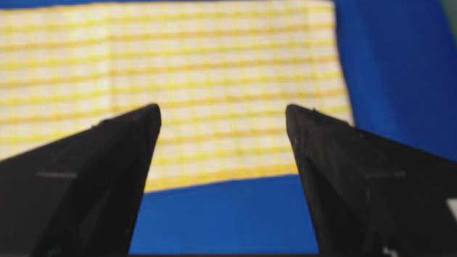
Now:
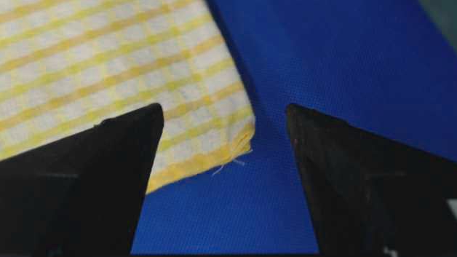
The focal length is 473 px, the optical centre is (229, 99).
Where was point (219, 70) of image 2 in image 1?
[338, 112]
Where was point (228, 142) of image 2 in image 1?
hidden
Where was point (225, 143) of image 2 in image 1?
hidden
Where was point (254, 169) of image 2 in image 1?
hidden
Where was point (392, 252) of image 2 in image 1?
on the gripper
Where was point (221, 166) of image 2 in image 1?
hidden
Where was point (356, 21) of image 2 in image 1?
[437, 107]
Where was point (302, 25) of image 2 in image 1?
[400, 98]
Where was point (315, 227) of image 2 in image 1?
on the gripper
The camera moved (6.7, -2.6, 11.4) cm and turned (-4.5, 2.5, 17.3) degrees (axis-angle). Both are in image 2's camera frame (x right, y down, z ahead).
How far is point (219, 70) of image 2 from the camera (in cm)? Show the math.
In image 1: (338, 112)
Lens distortion: small
Corrected for the turn = (338, 112) rotated by (4.5, -2.5, -17.3) degrees = (311, 46)
Parallax in x = 311 − 219 = 92 px
Pixels from centre = 311 − 229 = 82 px
Depth = (focal length × move right − pixels from centre × move ahead) / parallax = (473 × 6.7 − 82 × 11.4) / 92 = (3169.1 − 934.8) / 92 = 2234.3 / 92 = 24.3 cm
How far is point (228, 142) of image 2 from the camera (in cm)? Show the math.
In image 1: hidden, so can't triangulate
Depth by eye ≈ 22.8 cm
